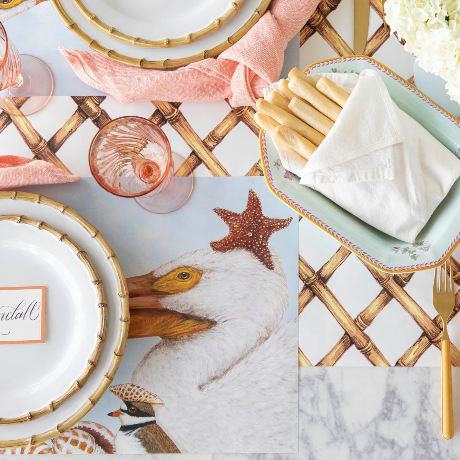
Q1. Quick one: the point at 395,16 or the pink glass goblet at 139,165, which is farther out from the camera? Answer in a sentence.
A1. Of the pink glass goblet at 139,165 and the point at 395,16, the camera is farther from the pink glass goblet at 139,165.

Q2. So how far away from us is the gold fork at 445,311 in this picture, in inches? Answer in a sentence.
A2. The gold fork at 445,311 appears at a camera distance of 27.9 inches.

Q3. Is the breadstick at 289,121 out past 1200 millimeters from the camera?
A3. No

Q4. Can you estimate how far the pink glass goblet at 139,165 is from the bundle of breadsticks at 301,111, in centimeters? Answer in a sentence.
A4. The real-world distance between the bundle of breadsticks at 301,111 and the pink glass goblet at 139,165 is approximately 20.0 centimeters.

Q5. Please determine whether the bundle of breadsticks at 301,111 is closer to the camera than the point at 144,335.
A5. Yes

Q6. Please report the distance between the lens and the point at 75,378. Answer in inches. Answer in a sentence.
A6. Seen from the camera, the point at 75,378 lies at a depth of 27.0 inches.

